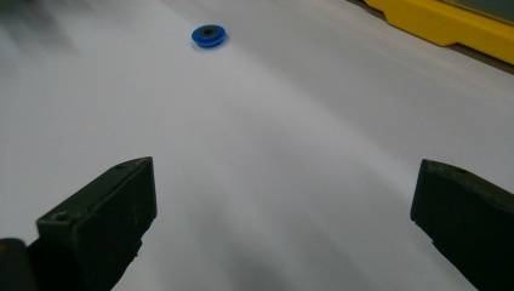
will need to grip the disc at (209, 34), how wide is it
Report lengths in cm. 2.9 centimeters
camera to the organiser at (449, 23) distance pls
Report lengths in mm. 200 millimeters
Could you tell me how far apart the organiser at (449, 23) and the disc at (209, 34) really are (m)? 0.192 meters
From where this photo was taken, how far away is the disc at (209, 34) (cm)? 23.2 centimeters
